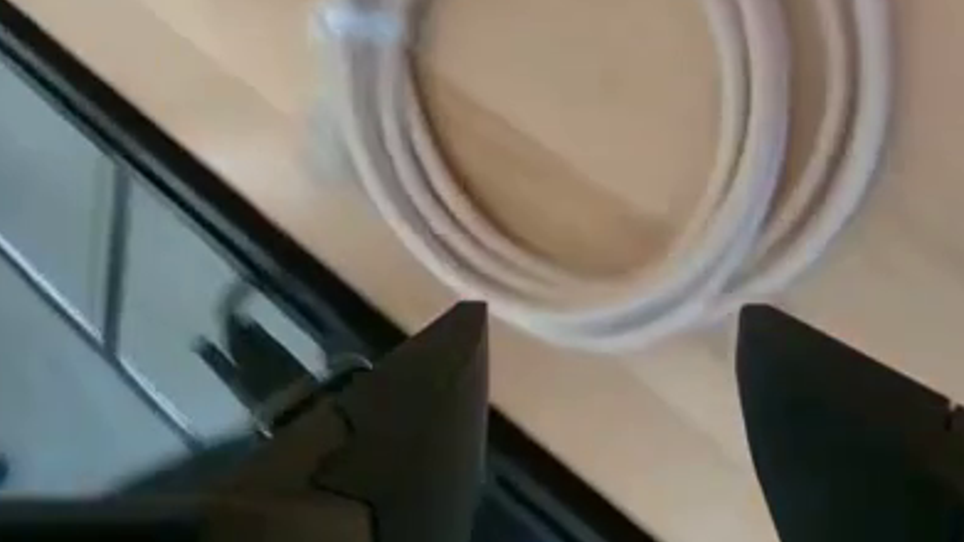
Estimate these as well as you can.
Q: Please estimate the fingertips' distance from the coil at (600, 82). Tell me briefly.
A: The coil at (600, 82) is located 4.2 inches from the end effector's fingertips.
